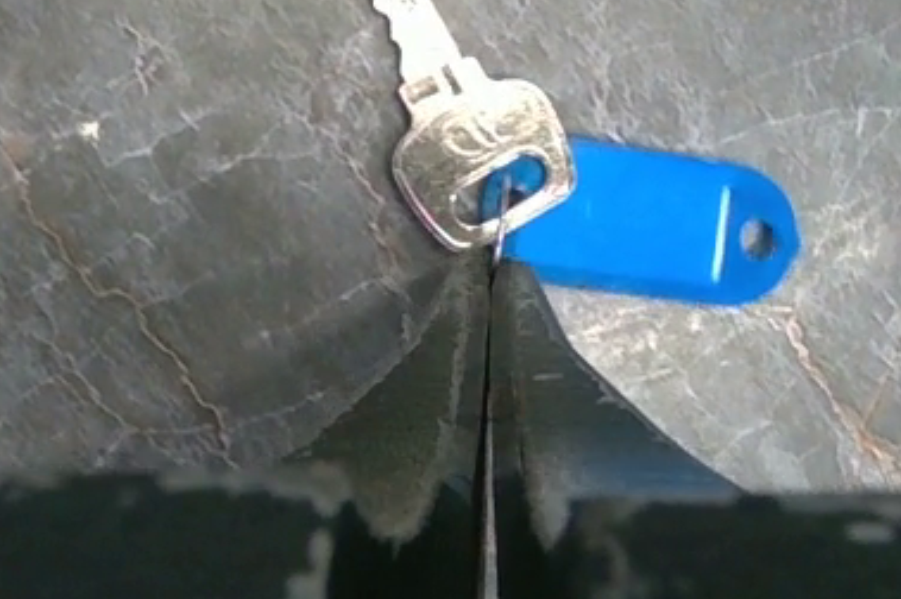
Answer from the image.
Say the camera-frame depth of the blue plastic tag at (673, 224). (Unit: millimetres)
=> 154 mm or so.
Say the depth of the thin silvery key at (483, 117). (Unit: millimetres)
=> 149 mm or so.
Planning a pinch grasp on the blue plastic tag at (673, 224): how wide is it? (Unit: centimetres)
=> About 2.2 cm.
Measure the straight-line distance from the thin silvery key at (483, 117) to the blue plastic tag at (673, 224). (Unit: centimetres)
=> I get 3.3 cm.
